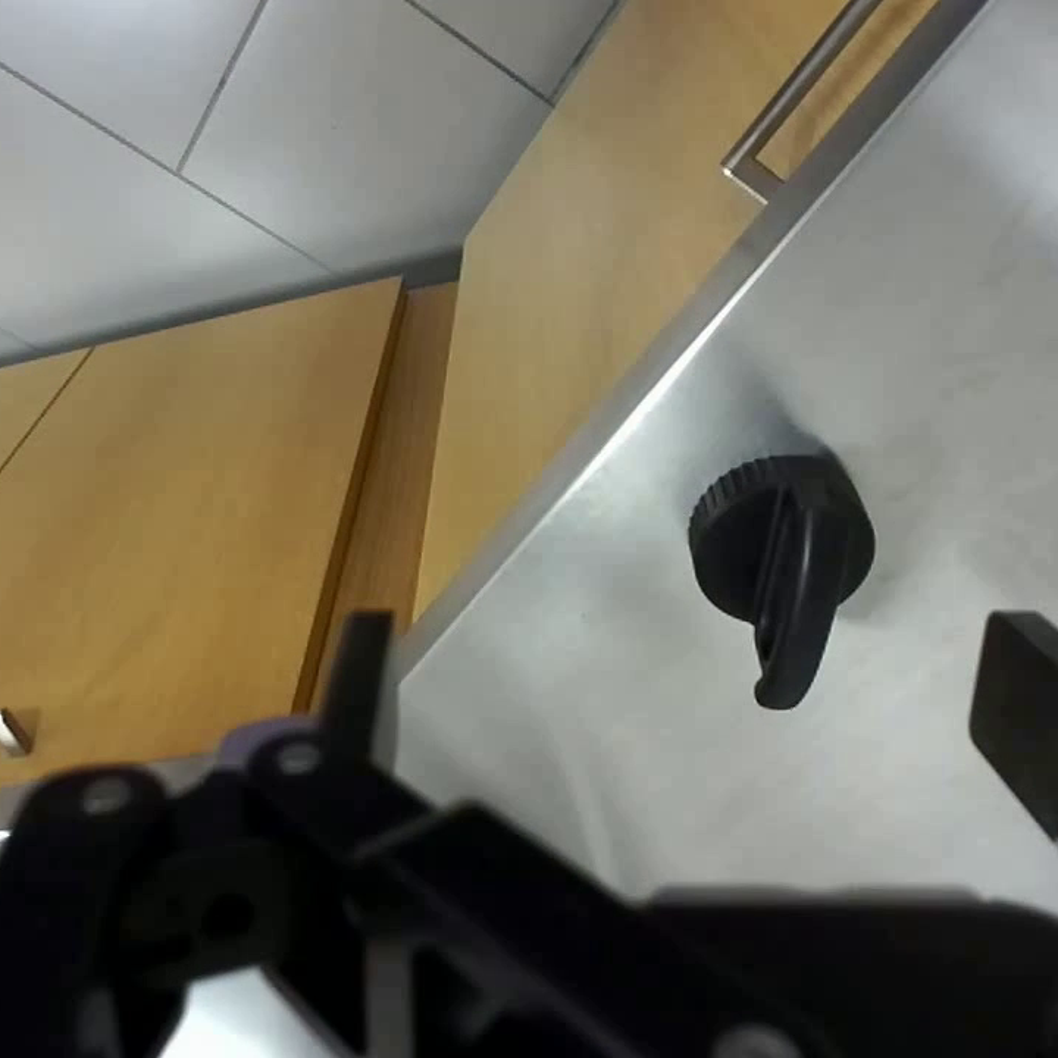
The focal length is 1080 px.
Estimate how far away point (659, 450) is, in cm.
41.7
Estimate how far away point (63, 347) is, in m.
1.41
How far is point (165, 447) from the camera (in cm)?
95.6
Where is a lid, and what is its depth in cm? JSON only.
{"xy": [782, 566], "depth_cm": 40.0}
